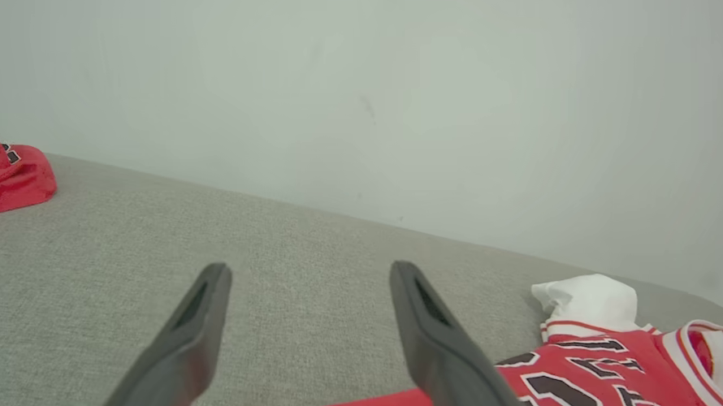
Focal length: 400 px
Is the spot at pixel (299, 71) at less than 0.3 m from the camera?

no

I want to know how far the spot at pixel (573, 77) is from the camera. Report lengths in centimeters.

68.3 cm, roughly.

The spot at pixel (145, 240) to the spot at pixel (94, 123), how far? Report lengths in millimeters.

I get 423 mm.

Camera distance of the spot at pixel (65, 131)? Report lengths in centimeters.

Estimated at 56.4 cm.

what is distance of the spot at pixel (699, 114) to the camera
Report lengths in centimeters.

75.5 cm or so.

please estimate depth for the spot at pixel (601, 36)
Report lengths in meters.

Approximately 0.662 m.

